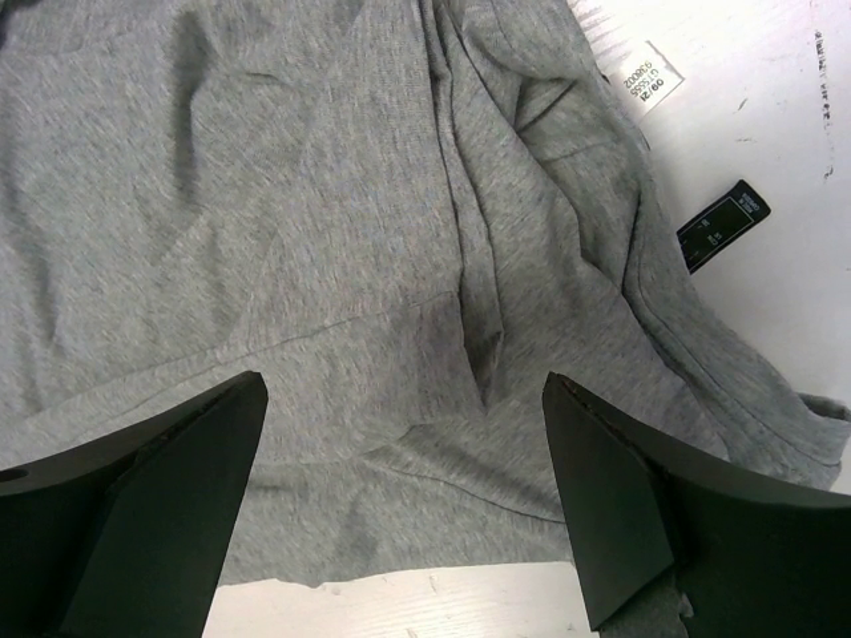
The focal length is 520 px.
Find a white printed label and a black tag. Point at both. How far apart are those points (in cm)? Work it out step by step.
White printed label: pixel (648, 83), depth ≈ 17.4 cm
Black tag: pixel (725, 223), depth ≈ 18.3 cm
Difference across the image ≈ 5.6 cm
Depth difference = 18.3 - 17.4 = 0.9 cm
Distance = √(difference across the image² + depth difference²) = √(5.6² + 0.9²) = 5.7 cm
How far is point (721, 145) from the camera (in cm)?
17.6
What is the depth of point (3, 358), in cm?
30.3
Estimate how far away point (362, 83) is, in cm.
17.4
